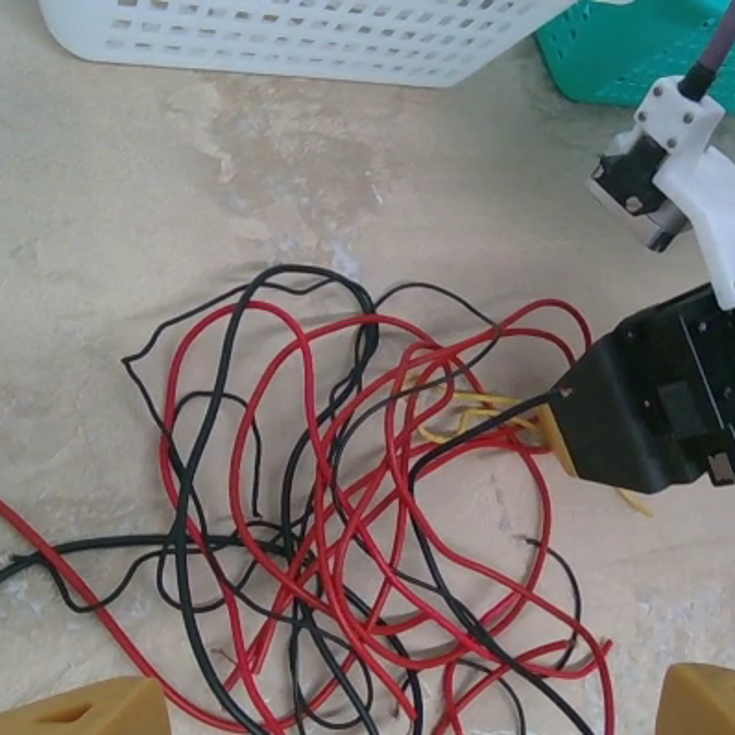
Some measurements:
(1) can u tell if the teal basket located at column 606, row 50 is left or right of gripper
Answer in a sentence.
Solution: Compared with the jaws, the teal basket located at column 606, row 50 is off to the right.
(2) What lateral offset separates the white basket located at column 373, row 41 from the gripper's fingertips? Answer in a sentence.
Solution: Measured sideways from the fingers, the position of the white basket located at column 373, row 41 is 1.4 cm to the left.
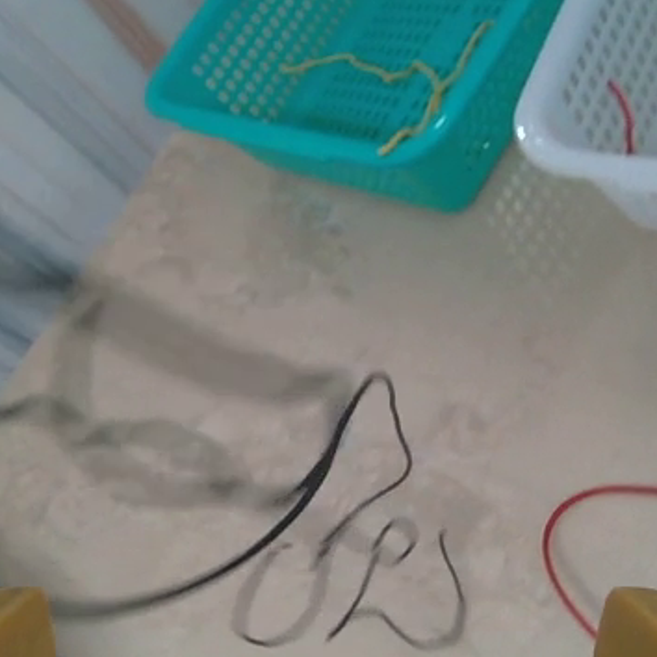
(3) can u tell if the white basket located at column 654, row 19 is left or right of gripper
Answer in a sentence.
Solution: Compared with the jaws, the white basket located at column 654, row 19 is off to the right.
